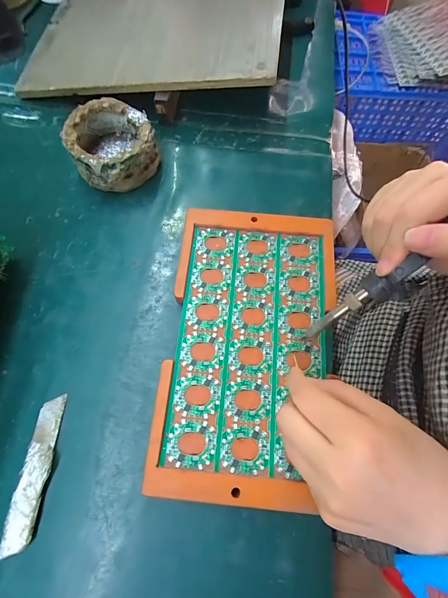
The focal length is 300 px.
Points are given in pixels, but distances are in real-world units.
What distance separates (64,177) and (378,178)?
1.06 meters

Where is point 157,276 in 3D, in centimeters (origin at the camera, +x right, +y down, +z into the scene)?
(-6.2, -2.1, 27.8)

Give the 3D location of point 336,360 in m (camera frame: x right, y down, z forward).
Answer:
(0.135, 0.074, 0.352)

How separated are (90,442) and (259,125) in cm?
36.4

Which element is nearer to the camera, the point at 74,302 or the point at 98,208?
the point at 74,302

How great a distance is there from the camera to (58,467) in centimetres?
21.8

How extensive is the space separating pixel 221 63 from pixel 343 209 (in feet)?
1.73

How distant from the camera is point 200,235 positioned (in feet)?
0.92

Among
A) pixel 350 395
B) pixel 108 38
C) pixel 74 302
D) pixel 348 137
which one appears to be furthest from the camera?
pixel 348 137

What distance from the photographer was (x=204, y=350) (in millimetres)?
242

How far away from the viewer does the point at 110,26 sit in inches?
14.18

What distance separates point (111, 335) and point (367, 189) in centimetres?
111.1

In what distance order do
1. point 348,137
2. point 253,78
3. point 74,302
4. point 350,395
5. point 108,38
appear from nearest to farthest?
point 350,395, point 74,302, point 253,78, point 108,38, point 348,137

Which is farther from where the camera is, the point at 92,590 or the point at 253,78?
the point at 253,78

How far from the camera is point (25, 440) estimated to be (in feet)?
0.73

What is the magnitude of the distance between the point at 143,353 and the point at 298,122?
1.024 feet

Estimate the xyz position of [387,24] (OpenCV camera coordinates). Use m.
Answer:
(0.496, -0.833, 0.906)

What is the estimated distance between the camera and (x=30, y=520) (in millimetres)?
201

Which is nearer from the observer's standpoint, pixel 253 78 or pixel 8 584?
pixel 8 584

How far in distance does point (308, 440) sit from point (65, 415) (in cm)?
18.6

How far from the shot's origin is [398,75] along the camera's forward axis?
2.812 feet

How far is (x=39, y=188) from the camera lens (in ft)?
1.02

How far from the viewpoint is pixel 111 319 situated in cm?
26.2
